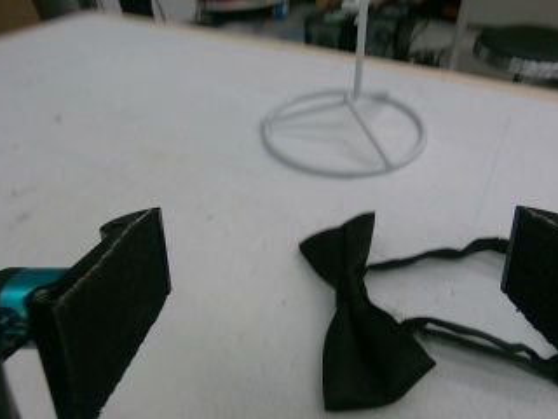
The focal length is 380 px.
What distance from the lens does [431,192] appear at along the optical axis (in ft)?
0.842

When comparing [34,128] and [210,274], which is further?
[34,128]

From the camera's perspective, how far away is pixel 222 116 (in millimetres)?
351

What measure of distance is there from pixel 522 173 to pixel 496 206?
4.7 centimetres

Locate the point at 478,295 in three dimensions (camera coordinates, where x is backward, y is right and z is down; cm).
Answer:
(-19.4, 10.5, 4.5)

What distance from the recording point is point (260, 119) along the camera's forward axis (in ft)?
1.129

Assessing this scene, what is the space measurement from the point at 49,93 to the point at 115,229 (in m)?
0.415

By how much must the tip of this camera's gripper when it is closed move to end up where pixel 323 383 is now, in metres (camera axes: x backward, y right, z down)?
(-0.049, 0.006, 0.068)

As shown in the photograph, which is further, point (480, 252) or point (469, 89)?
point (469, 89)

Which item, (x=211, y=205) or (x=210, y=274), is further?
(x=211, y=205)

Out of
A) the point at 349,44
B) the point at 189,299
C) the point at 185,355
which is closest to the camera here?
the point at 185,355

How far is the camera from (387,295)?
0.197 m

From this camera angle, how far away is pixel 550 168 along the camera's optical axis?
267 millimetres

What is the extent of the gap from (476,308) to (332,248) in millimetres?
80

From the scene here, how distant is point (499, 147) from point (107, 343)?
0.312 metres

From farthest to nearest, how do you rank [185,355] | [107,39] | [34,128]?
[107,39] > [34,128] > [185,355]

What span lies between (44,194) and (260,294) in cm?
18.4

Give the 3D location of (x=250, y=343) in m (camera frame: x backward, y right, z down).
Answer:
(-0.182, -0.014, 0.064)

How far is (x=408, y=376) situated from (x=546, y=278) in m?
0.084

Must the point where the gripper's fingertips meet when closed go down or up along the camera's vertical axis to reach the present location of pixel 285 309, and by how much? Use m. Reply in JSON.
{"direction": "down", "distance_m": 0.045}

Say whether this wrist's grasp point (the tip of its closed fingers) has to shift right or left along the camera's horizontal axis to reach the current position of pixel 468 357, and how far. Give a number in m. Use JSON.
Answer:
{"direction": "right", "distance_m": 0.073}

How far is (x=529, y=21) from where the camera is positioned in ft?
5.180

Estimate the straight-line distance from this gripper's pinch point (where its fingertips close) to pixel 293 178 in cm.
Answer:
16.7

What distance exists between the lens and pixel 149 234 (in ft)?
0.279

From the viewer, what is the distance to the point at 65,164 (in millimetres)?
305

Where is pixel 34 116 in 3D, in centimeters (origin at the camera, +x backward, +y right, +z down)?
(-37.3, -23.6, -9.0)

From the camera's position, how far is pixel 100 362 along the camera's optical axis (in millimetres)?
66
